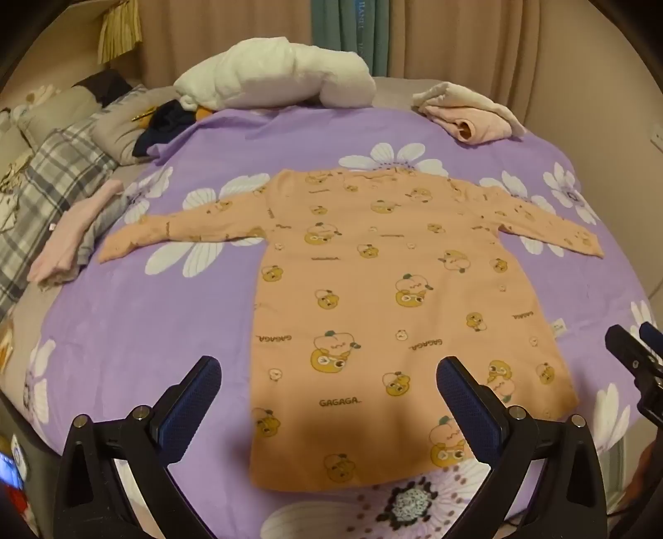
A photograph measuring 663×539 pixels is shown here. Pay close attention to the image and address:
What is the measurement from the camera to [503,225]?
346 mm

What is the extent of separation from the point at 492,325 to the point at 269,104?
0.661m

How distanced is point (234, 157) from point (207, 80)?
0.923ft

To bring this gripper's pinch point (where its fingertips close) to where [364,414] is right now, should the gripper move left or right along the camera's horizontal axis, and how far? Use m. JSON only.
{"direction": "right", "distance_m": 0.030}

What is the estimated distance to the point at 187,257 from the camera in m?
0.325

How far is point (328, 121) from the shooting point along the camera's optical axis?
0.528 meters

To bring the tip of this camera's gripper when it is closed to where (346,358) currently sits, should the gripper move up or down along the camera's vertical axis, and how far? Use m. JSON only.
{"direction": "down", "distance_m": 0.035}

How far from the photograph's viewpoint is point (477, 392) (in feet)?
0.244

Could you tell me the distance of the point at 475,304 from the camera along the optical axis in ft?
0.871

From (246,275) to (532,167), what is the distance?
759 mm

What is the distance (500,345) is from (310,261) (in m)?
0.243

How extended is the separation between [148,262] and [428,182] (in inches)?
19.80

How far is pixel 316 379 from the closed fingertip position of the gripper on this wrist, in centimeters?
10.3

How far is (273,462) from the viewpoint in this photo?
0.550 feet

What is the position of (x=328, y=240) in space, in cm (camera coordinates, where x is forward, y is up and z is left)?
(32.9, 5.7, 0.3)

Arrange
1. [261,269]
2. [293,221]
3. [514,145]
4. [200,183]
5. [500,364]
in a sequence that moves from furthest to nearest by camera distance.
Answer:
[514,145] → [200,183] → [293,221] → [261,269] → [500,364]

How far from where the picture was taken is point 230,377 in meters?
0.221

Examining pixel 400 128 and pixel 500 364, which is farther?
pixel 400 128

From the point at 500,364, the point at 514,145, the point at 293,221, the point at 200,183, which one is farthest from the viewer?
the point at 514,145

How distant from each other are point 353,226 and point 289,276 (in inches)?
4.71

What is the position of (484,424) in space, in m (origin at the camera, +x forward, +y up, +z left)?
(0.063, -0.045, -0.050)

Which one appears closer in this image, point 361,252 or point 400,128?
point 361,252

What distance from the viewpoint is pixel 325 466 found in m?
0.168

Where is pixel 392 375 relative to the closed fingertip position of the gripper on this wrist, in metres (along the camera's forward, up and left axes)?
(0.089, -0.049, -0.057)

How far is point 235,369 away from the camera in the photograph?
227 mm

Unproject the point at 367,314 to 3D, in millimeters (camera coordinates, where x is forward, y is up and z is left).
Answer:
(264, -31, -38)

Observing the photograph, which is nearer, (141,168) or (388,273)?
(388,273)
